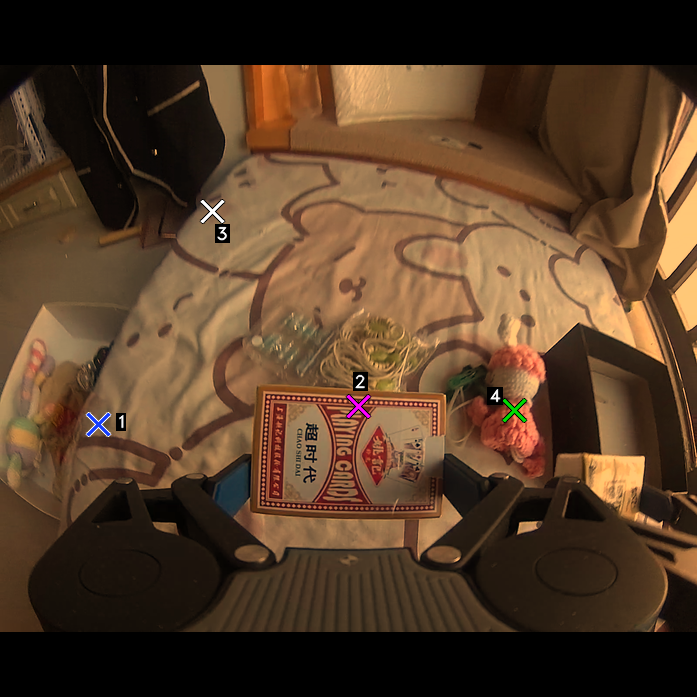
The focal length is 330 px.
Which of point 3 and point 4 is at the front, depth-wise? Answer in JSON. {"estimate": "point 4"}
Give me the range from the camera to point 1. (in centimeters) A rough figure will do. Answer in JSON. {"estimate_cm": 24}
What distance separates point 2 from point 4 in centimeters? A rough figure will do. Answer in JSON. {"estimate_cm": 20}
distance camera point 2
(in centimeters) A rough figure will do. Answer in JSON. {"estimate_cm": 13}
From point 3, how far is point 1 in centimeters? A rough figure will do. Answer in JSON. {"estimate_cm": 32}
